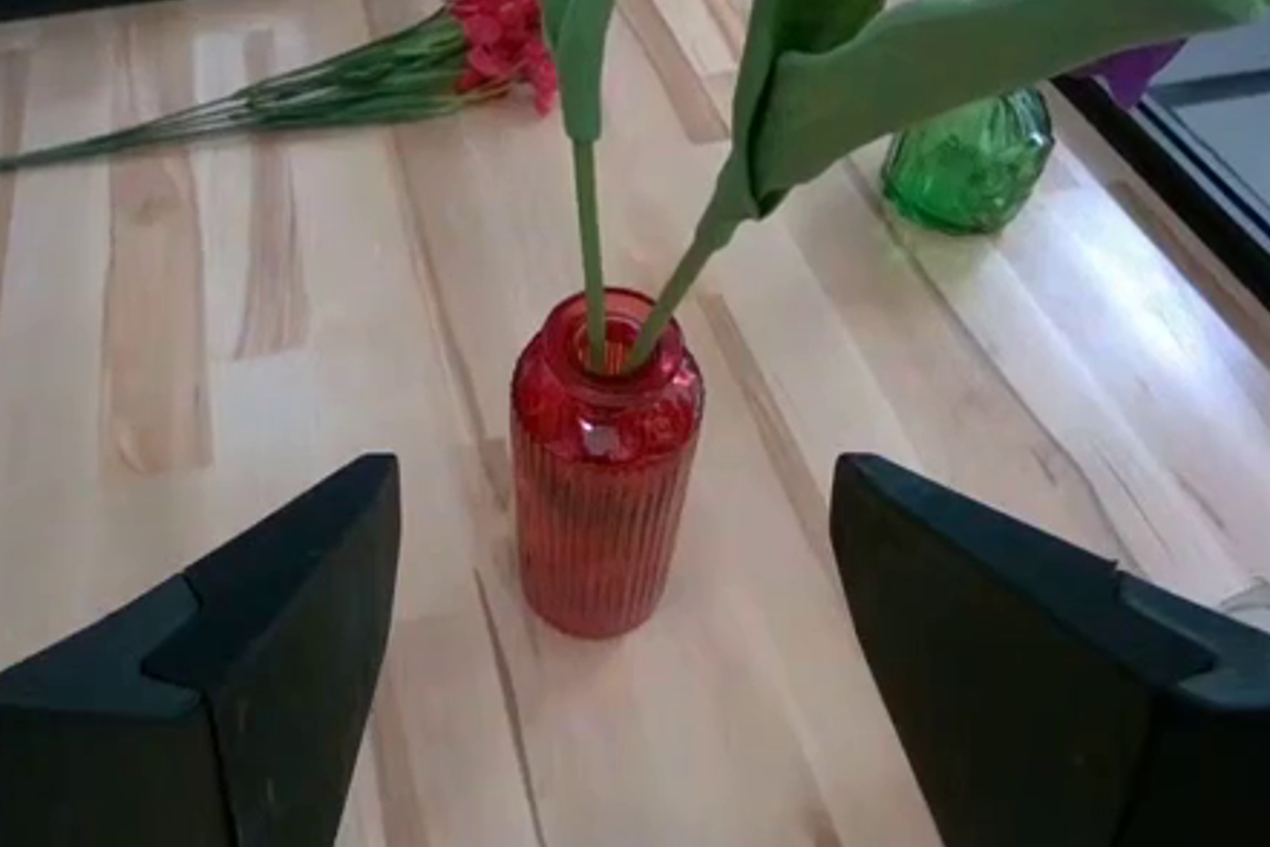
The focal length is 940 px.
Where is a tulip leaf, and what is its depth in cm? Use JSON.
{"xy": [948, 50], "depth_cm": 10.2}
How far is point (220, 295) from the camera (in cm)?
40.8
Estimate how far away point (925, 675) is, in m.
0.09
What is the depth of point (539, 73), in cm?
47.7
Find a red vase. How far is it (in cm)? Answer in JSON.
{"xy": [603, 422], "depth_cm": 23.5}
